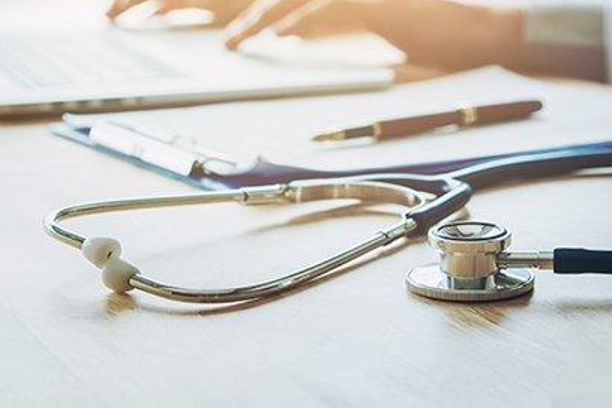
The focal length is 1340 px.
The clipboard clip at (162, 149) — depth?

around 0.556 meters

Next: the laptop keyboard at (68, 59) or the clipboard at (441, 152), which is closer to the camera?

the clipboard

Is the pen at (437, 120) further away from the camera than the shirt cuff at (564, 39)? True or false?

false

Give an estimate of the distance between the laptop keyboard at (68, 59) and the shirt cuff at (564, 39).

around 0.288 meters

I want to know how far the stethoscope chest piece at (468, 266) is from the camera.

around 0.434 meters

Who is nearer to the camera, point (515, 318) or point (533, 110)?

point (515, 318)

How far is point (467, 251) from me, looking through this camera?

around 0.431 meters

